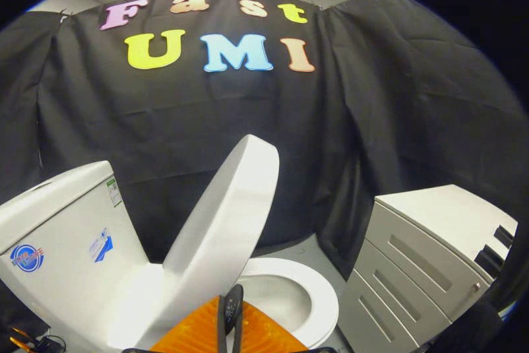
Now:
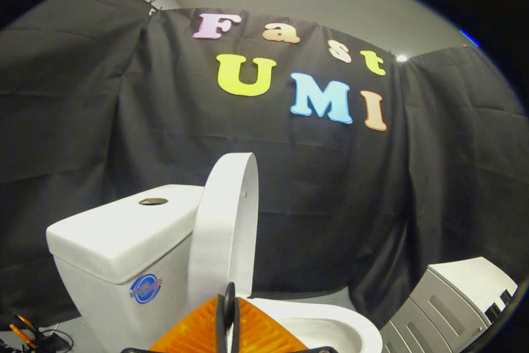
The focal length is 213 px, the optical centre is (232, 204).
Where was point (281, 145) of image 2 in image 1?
[200, 104]
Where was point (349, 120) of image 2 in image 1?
[270, 66]
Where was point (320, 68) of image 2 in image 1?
[232, 27]
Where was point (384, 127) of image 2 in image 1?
[311, 68]
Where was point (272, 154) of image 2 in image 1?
[195, 114]
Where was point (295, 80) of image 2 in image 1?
[205, 42]
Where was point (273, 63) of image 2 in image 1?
[182, 32]
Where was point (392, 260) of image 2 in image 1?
[354, 200]
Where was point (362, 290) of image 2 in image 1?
[329, 235]
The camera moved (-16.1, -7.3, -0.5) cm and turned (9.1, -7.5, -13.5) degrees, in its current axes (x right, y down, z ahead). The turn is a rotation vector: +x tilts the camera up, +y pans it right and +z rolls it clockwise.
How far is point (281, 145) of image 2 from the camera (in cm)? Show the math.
Same point in image 1: (200, 104)
Lens distortion: too large to triangulate
Depth ≈ 100.9 cm
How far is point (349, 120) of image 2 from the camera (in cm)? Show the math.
Same point in image 1: (270, 66)
Lens distortion: too large to triangulate
Depth ≈ 97.5 cm
